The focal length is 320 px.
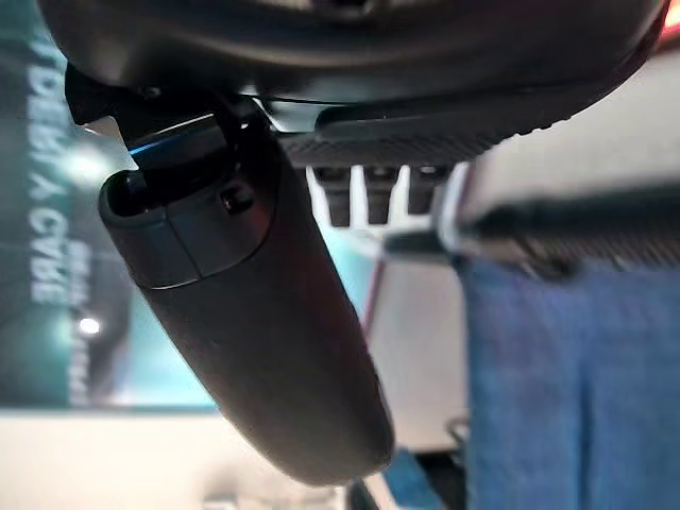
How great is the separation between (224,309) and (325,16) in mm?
49

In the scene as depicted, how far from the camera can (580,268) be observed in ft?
0.86

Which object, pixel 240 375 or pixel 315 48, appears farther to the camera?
pixel 240 375

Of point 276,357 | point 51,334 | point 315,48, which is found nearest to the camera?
point 315,48

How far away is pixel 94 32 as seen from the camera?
1.54 inches

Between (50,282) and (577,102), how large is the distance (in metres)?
1.02

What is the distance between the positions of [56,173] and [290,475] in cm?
92.4

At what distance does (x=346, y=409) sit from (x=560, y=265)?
255 mm

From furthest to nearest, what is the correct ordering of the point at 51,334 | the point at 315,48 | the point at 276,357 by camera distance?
the point at 51,334, the point at 276,357, the point at 315,48

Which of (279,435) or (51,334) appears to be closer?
(279,435)

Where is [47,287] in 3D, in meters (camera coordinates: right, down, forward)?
(-0.696, 0.054, 0.760)

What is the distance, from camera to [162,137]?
48mm

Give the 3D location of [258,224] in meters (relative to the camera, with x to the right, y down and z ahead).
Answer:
(-0.014, -0.007, 0.055)

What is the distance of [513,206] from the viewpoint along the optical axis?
0.29m

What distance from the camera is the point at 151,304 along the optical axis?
6.1 cm

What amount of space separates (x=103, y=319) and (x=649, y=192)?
3.502ft

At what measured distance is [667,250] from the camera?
19.1cm

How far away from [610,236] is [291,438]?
0.25 metres

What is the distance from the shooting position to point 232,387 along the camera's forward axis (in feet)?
0.23

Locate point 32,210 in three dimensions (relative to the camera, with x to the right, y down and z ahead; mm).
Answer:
(-685, -120, 710)

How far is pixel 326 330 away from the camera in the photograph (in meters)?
0.07

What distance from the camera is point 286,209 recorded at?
5.8 centimetres

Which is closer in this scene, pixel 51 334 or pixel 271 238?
pixel 271 238
